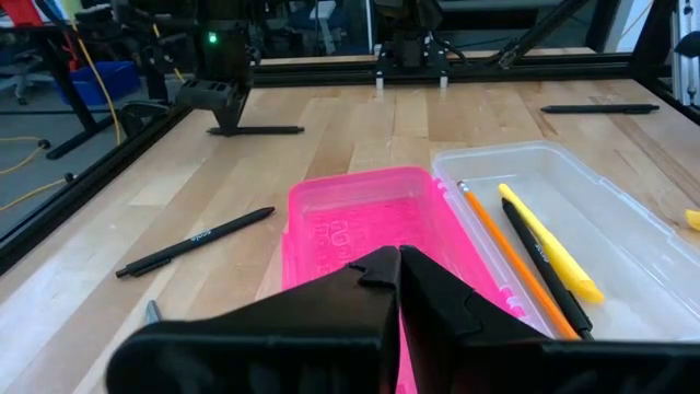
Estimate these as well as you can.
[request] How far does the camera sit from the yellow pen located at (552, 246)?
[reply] 0.271 m
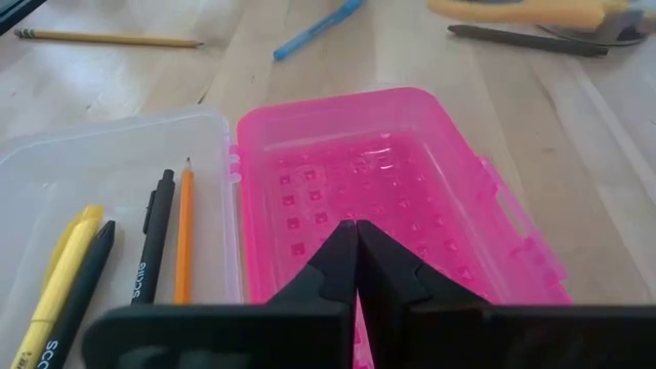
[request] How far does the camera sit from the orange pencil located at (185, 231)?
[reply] 0.187 m
